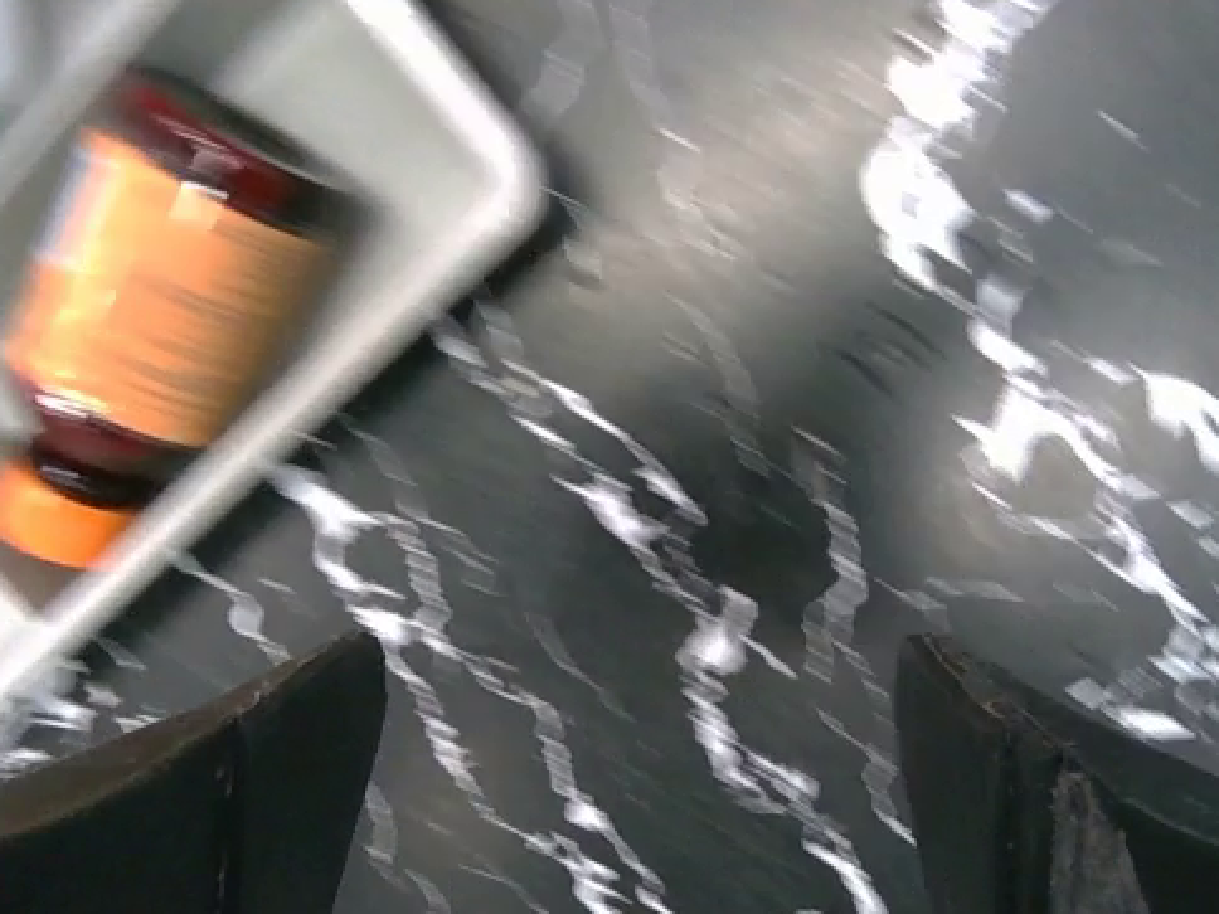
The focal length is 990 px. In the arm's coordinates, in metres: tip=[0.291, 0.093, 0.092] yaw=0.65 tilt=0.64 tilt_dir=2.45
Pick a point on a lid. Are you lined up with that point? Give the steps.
Lid: at (26, 512)
Going straight down, the gripper lands at: (705, 525)
Offset right in the picture ≈ -0.135 m
Offset up in the picture ≈ 0.007 m
Picture right, in the arm's axes = (cos(yaw), sin(yaw)) = (cos(0.65), sin(0.65)) = (0.796, 0.605)
Picture up, in the arm's axes = (-sin(yaw), cos(yaw)) = (-0.605, 0.796)
Move = offset right × picture right + offset up × picture up = -0.135 × (0.796, 0.605) + 0.007 × (-0.605, 0.796) = (-0.112, -0.076) m
New position = tip + move = (0.291, 0.093) + (-0.112, -0.076) = (0.179, 0.017) m
Length of the move = √((-0.112)² + (-0.076)²) = 0.135 m
Lined up (within 0.02 m)? 0.135 ≥ 0.02, so no
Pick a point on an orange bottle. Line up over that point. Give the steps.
Orange bottle: at (177, 268)
Going straight down, the gripper lands at: (705, 525)
Offset right in the picture ≈ -0.091 m
Offset up in the picture ≈ 0.055 m
Picture right, in the arm's axes = (cos(yaw), sin(yaw)) = (cos(0.65), sin(0.65)) = (0.796, 0.605)
Picture up, in the arm's axes = (-sin(yaw), cos(yaw)) = (-0.605, 0.796)
Move = offset right × picture right + offset up × picture up = -0.091 × (0.796, 0.605) + 0.055 × (-0.605, 0.796) = (-0.106, -0.011) m
New position = tip + move = (0.291, 0.093) + (-0.106, -0.011) = (0.185, 0.082) m
Length of the move = √((-0.106)² + (-0.011)²) = 0.107 m
Lined up to begin with (within 0.02 m)? 0.107 ≥ 0.02, so no
